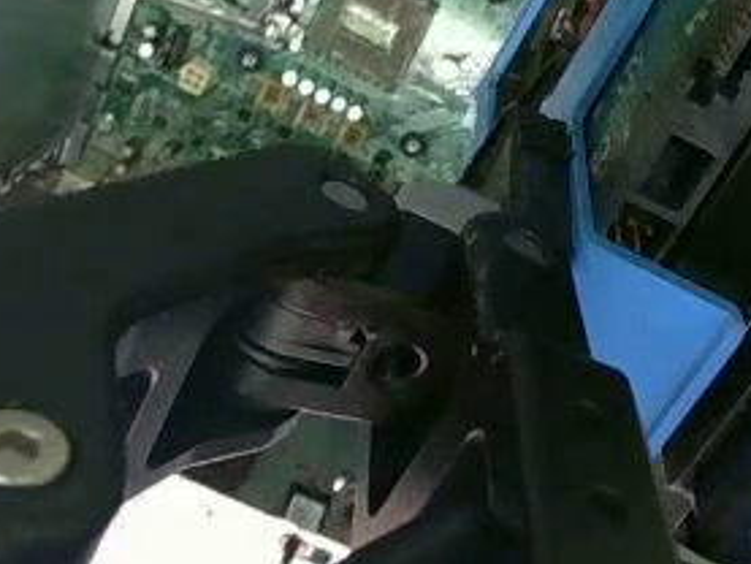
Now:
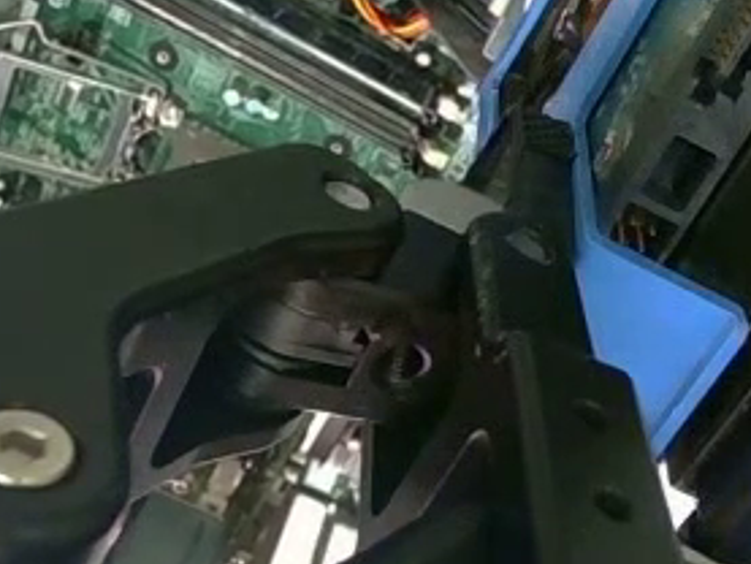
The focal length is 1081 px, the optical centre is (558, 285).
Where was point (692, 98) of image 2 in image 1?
moved
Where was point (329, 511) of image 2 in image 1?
hidden
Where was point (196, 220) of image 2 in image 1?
on the gripper
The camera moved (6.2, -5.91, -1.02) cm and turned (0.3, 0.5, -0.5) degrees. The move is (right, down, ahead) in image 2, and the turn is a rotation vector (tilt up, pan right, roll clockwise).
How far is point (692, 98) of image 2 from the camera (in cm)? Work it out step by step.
Match in image 1: it moved, so can't triangulate
Depth ≈ 12.9 cm
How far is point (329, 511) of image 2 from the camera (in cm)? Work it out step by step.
Match in image 1: hidden, so can't triangulate
Depth ≈ 51.1 cm
